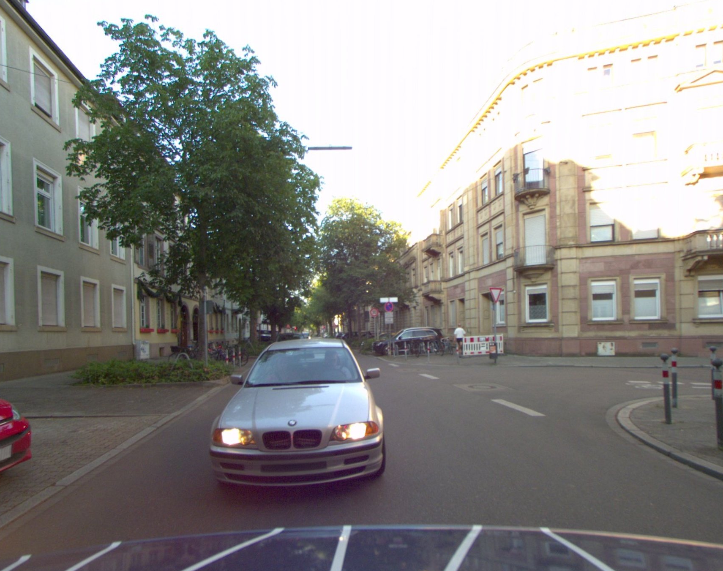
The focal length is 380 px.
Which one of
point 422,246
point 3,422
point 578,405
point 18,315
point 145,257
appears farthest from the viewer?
point 422,246

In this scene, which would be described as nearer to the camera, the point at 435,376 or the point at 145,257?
the point at 435,376

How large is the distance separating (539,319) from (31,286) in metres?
20.8

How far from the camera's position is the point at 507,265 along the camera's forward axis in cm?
2066

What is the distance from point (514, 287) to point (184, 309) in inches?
937

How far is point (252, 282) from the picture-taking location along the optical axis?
2492 centimetres

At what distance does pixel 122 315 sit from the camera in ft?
62.3

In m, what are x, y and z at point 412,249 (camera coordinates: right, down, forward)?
(5.00, -3.34, 38.92)

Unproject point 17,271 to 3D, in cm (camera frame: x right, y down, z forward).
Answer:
(-1105, -42, 1212)

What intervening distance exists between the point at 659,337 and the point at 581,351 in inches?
123

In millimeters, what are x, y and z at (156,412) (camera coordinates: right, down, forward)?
(-4477, 2781, 7950)

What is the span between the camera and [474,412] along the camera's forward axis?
23.8 feet

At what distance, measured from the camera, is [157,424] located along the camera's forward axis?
693 cm

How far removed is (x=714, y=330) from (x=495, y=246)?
1022 centimetres

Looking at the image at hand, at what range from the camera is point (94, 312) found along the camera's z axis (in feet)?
54.1

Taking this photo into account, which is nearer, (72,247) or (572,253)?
(72,247)

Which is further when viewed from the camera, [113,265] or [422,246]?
[422,246]

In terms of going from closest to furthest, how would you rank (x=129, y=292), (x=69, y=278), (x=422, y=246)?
(x=69, y=278)
(x=129, y=292)
(x=422, y=246)

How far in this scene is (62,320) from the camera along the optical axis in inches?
555

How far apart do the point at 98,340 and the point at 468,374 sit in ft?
51.5

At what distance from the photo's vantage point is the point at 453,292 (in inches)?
1119

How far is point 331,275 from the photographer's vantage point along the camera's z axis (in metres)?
41.0

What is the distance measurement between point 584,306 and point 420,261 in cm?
1920
